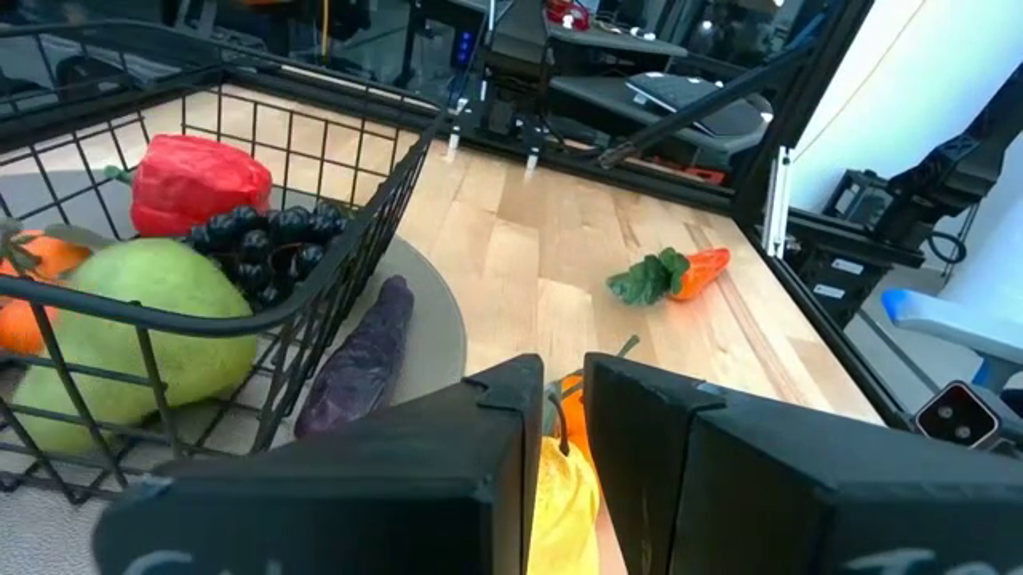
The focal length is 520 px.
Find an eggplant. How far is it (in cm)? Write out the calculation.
Pixel: (357, 355)
Opposite edges: (336, 348), (393, 389)
Size in the image = sqrt((393 - 336)^2 + (389 - 348)^2) = 70 px
Actual size ≈ 3.5 cm
Distance from the camera = focal length * actual size / size in the image = 520 * 3.5 / 70 = 26.0 cm
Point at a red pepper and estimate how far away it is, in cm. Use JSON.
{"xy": [194, 181], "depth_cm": 30.7}
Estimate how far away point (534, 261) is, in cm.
48.0
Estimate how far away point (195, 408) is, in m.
0.254
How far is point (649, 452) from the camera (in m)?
0.072
